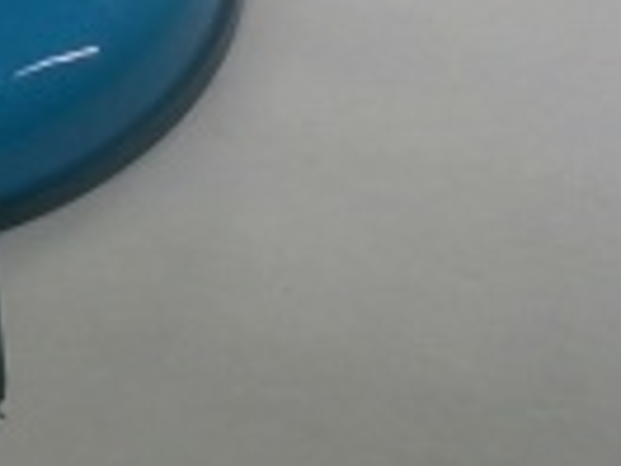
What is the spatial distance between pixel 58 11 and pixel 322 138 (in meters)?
0.057

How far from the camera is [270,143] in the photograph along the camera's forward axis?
20.6cm

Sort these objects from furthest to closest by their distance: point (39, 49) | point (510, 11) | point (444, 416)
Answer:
point (510, 11), point (39, 49), point (444, 416)

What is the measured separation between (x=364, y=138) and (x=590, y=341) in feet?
0.197

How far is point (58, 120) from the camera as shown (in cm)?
18.9

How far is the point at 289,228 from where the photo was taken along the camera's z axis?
193 millimetres

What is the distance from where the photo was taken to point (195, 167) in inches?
7.97

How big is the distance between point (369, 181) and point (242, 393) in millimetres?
51

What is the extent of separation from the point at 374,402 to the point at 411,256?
0.031 m

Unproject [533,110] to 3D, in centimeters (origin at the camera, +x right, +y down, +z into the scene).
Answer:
(4.5, -2.5, 20.9)

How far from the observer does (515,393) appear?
17.1 cm

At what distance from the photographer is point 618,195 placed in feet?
0.640

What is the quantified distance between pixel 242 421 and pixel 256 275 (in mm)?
29

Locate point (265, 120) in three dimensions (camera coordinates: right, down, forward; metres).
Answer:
(-0.009, -0.023, 0.209)

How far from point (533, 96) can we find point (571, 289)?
47 mm

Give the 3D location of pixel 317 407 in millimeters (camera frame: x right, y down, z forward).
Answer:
(1, 29, 170)

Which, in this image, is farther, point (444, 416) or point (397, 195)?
point (397, 195)

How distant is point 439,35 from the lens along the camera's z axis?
223mm

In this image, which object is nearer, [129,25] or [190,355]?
[190,355]

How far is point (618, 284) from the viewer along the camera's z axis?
0.601 ft

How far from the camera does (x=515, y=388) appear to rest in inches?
6.75

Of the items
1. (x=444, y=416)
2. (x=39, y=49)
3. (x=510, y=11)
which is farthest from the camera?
(x=510, y=11)

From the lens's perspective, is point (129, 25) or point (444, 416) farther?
point (129, 25)
